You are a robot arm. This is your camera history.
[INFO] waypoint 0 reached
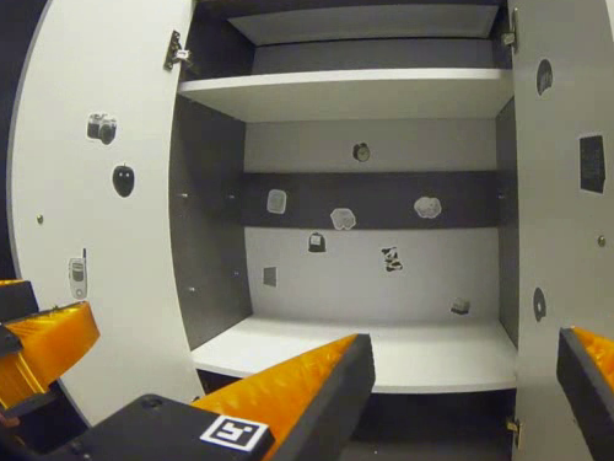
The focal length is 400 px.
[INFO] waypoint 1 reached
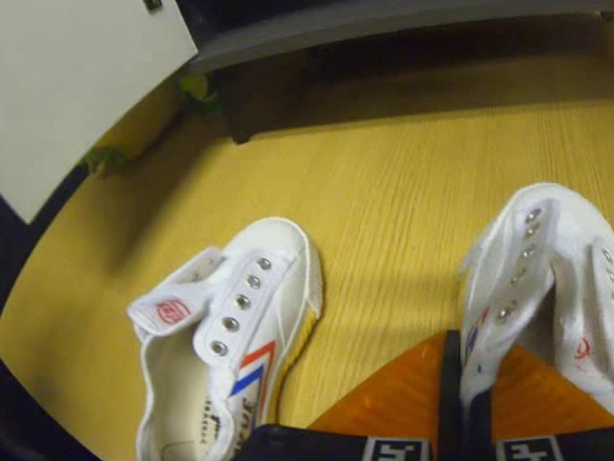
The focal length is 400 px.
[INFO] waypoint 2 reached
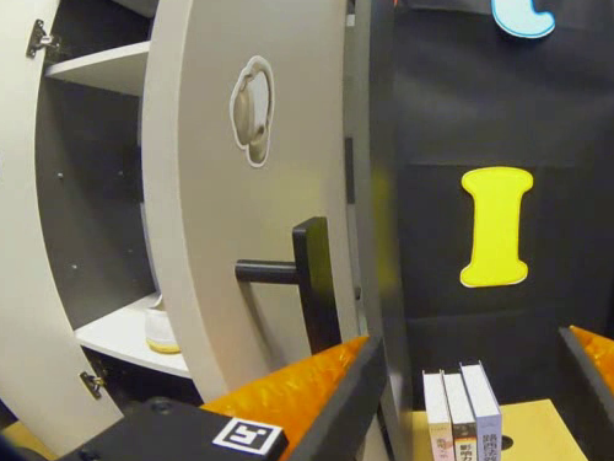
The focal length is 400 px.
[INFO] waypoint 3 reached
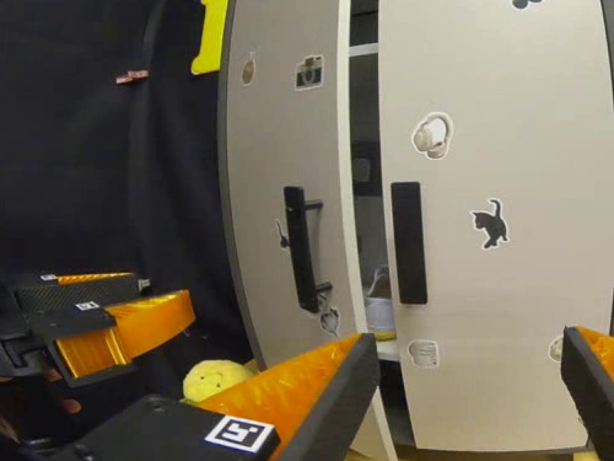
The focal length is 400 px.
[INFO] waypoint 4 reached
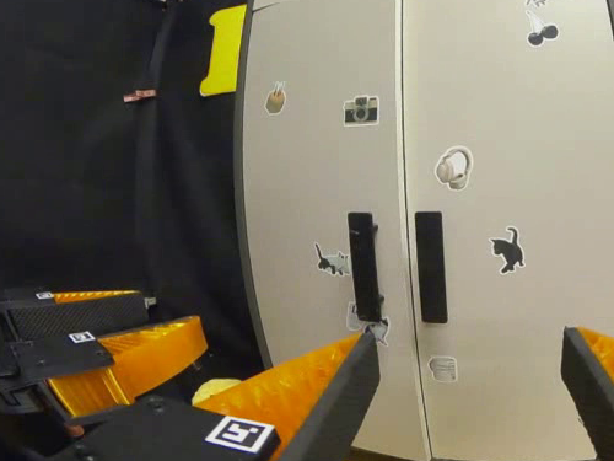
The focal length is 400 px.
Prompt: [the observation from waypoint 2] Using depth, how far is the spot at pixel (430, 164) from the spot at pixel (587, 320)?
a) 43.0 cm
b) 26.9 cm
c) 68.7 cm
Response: c

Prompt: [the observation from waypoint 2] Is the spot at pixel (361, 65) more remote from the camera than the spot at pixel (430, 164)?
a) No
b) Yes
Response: a

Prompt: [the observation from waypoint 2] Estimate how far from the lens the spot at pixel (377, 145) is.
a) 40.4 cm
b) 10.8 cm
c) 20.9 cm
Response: a

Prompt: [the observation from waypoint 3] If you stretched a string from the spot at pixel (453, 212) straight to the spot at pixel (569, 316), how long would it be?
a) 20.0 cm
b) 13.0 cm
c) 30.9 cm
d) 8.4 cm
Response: a

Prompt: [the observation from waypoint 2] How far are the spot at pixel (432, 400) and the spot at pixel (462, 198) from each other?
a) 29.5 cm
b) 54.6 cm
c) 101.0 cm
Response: b

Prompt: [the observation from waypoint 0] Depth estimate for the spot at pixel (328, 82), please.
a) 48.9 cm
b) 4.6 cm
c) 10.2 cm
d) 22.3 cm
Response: a

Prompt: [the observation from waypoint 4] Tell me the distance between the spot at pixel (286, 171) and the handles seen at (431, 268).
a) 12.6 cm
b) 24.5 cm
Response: b

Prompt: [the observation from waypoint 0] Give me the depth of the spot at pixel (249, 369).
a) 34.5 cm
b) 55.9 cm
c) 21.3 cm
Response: b

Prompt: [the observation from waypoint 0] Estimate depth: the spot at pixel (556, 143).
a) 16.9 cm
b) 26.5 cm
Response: b

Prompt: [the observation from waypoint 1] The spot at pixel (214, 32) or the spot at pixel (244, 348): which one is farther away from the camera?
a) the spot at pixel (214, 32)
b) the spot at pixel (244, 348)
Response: a

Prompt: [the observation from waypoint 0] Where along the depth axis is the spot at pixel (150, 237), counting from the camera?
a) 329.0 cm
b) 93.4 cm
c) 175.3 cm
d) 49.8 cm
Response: d

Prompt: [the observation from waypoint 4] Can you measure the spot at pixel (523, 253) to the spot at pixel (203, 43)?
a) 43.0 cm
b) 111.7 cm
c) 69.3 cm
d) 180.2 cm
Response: b

